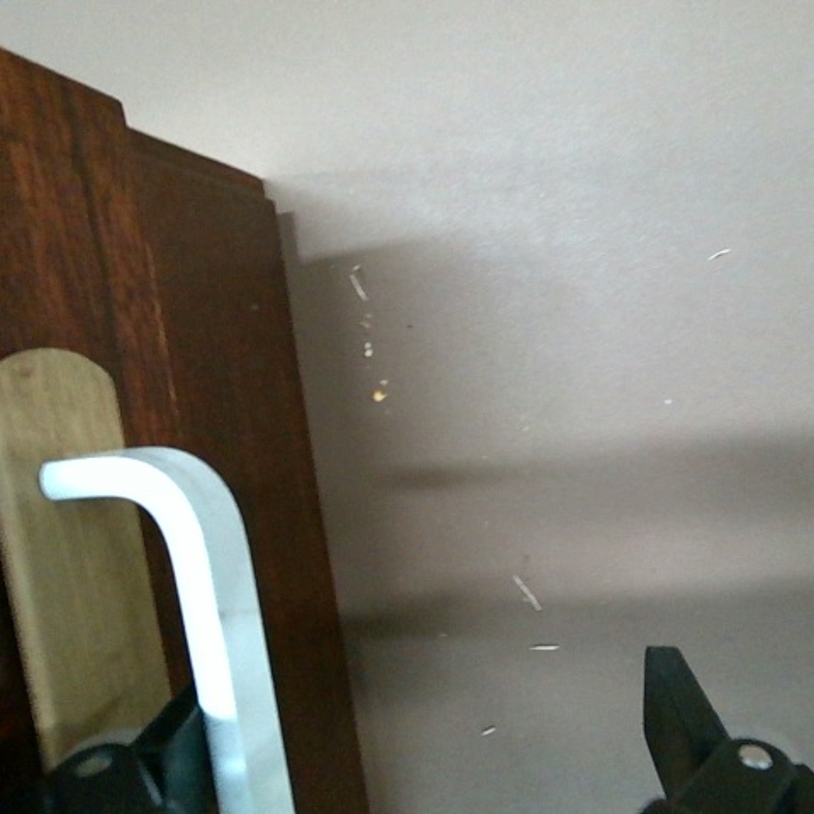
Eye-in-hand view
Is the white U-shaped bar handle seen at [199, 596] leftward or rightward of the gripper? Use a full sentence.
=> To grasp the white U-shaped bar handle seen at [199, 596], the jaws have to slide left.
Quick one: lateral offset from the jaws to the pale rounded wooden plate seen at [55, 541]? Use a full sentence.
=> The lateral shift required before the jaws line up with the pale rounded wooden plate seen at [55, 541] is 7.5 centimetres to the left.
